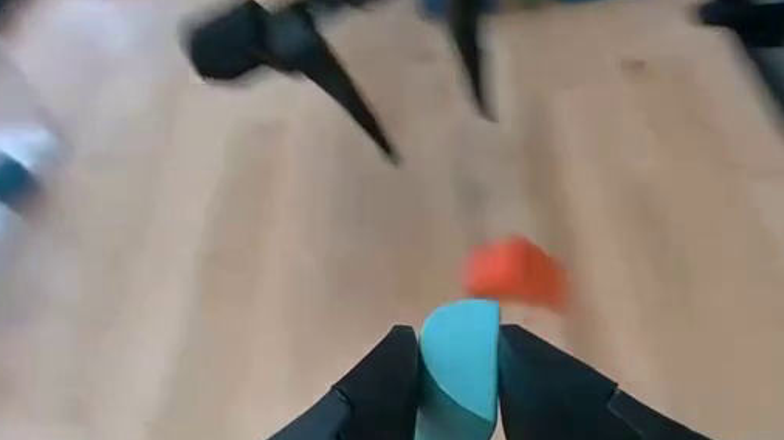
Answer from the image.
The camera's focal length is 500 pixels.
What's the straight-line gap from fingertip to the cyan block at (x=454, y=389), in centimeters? ~1.4 centimeters.
